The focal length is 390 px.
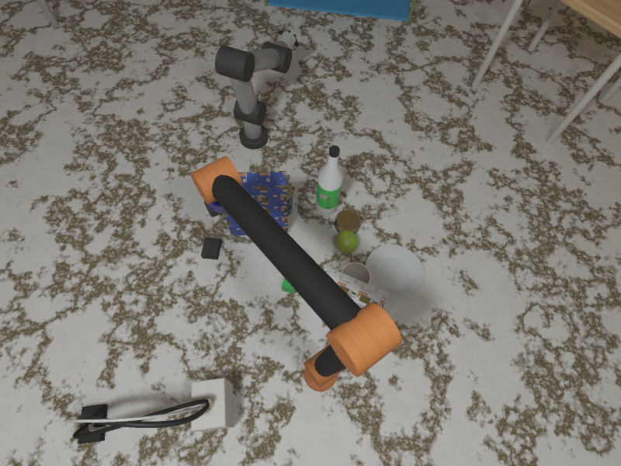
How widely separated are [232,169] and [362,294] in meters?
0.470

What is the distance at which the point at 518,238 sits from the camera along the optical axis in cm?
132.4

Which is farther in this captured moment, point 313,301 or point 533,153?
point 533,153

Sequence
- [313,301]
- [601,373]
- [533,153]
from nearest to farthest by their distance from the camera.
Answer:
1. [313,301]
2. [601,373]
3. [533,153]

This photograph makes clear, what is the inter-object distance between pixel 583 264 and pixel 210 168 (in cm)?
123.8

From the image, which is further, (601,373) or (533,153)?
(533,153)

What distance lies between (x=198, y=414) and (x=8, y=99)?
146.2cm

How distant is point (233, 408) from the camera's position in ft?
3.451

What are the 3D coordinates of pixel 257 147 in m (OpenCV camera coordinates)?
(-0.196, -0.316, 1.442)

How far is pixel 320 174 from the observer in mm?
1178

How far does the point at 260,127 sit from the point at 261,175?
41.4cm

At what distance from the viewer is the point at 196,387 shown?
0.944m

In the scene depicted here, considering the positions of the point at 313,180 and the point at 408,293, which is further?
the point at 313,180

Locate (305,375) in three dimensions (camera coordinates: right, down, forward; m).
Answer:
(-0.014, 0.388, 1.068)

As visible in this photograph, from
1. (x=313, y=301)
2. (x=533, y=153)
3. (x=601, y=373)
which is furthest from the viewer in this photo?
(x=533, y=153)

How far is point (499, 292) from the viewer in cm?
123.3

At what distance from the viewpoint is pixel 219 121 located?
151.0 centimetres

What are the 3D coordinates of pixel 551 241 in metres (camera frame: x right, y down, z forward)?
(0.814, 0.030, 1.322)

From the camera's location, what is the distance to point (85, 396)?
1.054 m

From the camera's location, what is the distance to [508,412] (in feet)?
3.524

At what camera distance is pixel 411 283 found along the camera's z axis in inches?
48.24

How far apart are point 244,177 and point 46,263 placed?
70.9 cm

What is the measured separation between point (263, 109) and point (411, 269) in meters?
0.729
